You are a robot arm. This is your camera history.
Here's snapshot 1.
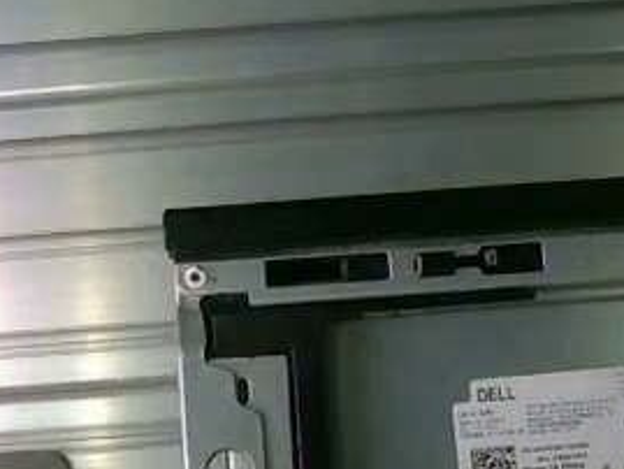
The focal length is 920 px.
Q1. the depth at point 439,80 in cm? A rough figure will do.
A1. 39 cm

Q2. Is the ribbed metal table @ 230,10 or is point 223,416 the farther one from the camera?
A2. the ribbed metal table @ 230,10

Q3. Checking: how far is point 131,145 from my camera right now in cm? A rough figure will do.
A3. 38 cm

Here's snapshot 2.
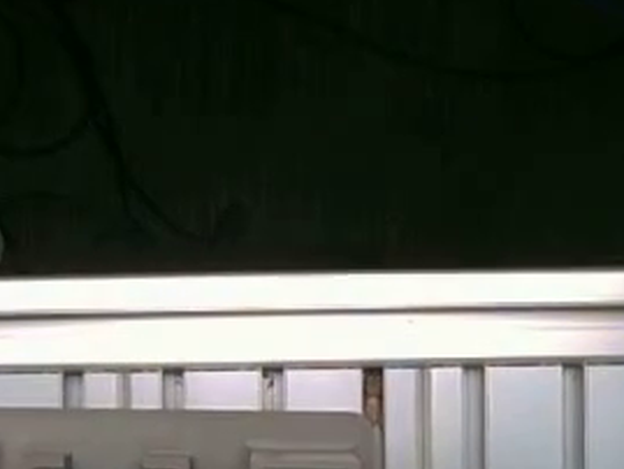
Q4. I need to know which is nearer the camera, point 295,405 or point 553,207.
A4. point 295,405

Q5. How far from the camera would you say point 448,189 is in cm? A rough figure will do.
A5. 122 cm

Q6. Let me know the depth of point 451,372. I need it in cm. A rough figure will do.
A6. 36 cm

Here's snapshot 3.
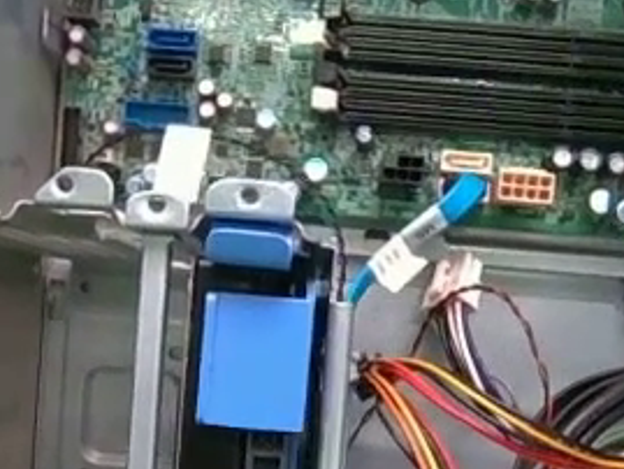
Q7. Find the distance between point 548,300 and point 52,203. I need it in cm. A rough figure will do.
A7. 20 cm

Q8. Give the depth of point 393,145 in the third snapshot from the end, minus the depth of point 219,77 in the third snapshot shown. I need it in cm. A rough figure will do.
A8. 6 cm

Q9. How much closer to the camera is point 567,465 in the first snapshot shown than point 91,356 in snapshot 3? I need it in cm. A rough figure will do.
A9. 13 cm

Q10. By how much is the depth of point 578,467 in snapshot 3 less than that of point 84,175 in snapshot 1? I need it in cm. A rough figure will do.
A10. 12 cm

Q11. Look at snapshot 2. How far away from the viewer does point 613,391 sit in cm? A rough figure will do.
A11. 37 cm

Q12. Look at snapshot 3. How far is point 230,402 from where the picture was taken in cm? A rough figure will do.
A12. 18 cm

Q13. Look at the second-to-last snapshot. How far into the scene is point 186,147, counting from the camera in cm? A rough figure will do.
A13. 122 cm

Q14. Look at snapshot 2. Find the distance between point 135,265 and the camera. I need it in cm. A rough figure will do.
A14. 120 cm

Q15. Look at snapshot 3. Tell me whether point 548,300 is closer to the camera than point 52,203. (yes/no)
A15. no

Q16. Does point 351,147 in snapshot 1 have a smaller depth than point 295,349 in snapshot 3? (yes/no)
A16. no

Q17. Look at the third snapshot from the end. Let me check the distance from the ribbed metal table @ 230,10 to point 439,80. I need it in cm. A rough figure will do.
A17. 9 cm

